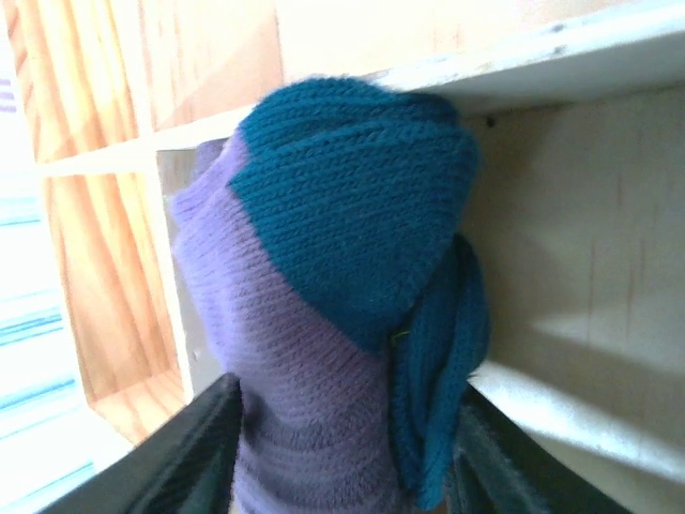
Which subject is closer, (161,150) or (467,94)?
(467,94)

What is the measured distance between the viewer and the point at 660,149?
0.246 feet

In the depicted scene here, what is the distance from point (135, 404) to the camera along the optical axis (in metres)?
0.19

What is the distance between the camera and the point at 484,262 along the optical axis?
4.01 inches

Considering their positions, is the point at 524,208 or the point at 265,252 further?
the point at 524,208

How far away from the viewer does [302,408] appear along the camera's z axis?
7.3 cm

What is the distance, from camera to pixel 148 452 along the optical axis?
60 millimetres

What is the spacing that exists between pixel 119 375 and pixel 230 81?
6.17 inches

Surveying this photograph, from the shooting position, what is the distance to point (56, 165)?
16.9 cm

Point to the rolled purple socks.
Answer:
(311,354)

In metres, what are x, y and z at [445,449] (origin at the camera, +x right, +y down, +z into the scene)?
(0.020, 0.036, 0.078)

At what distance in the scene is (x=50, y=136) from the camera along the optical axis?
18.0 cm

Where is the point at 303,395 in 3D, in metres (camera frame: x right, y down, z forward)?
(-0.006, 0.024, 0.072)

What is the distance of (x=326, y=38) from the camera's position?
120 millimetres

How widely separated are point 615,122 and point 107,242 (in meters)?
0.20

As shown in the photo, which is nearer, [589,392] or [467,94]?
[467,94]

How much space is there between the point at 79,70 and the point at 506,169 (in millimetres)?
190

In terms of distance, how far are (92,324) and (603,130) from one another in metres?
0.21
